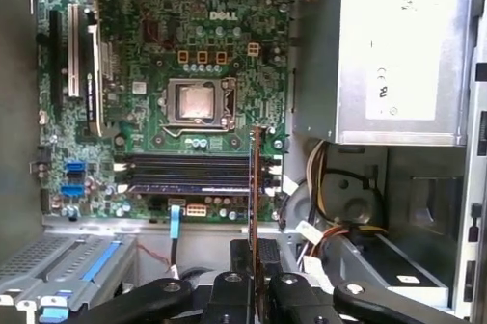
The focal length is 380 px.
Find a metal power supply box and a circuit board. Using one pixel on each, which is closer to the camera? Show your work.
Metal power supply box: at (382, 78), depth ≈ 23.2 cm
Circuit board: at (198, 52), depth ≈ 36.4 cm
Depths: 23.2 < 36.4
Closer: metal power supply box
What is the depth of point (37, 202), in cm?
38.0
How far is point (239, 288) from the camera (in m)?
0.113
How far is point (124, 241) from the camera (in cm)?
38.3
